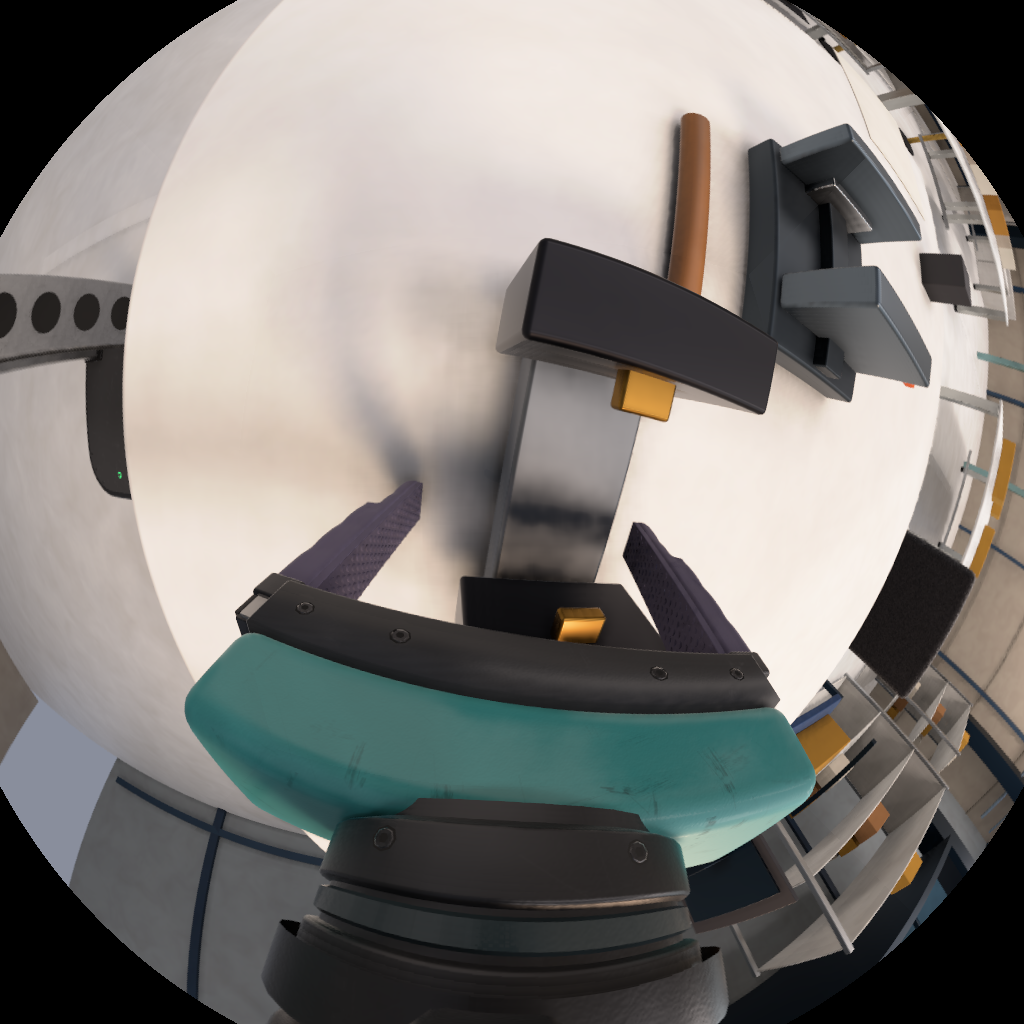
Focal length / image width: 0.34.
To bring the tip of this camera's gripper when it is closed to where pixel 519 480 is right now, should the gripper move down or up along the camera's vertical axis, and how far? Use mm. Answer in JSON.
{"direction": "up", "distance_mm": 22}

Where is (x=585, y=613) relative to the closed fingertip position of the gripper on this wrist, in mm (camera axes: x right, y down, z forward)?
(27, 44, -47)

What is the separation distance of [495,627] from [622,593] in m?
0.094

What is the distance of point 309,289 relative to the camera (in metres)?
0.155

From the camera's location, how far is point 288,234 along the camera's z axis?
136 mm

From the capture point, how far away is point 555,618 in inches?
6.42

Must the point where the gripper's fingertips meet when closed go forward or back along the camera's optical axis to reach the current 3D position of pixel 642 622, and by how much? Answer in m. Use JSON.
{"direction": "back", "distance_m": 0.021}

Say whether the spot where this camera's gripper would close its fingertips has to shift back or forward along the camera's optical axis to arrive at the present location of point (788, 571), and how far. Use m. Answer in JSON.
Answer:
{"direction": "forward", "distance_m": 0.109}

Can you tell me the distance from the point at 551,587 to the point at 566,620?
0.175 feet

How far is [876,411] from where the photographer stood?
262 millimetres

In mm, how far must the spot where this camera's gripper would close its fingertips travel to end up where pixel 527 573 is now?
33

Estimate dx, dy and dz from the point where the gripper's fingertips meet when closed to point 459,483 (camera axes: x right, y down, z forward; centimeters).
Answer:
(-4.1, -2.3, 1.0)

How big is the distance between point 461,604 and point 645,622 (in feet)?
0.348

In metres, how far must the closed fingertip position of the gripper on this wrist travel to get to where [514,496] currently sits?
0.022

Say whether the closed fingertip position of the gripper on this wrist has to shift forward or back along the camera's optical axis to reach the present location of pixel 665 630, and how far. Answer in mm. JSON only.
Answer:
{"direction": "back", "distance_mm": 73}

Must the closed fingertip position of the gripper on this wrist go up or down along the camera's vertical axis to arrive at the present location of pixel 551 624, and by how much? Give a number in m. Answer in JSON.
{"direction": "down", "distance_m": 0.053}

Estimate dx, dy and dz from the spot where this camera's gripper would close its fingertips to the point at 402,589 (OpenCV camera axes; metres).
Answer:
(-0.087, 0.051, 0.032)

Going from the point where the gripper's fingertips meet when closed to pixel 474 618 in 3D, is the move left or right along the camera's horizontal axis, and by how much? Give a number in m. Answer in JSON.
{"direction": "left", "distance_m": 0.027}

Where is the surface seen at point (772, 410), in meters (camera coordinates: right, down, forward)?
(0.225, -0.088, 0.235)

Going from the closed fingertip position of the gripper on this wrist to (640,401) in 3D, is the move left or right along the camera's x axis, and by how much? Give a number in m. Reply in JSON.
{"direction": "right", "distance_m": 0.040}
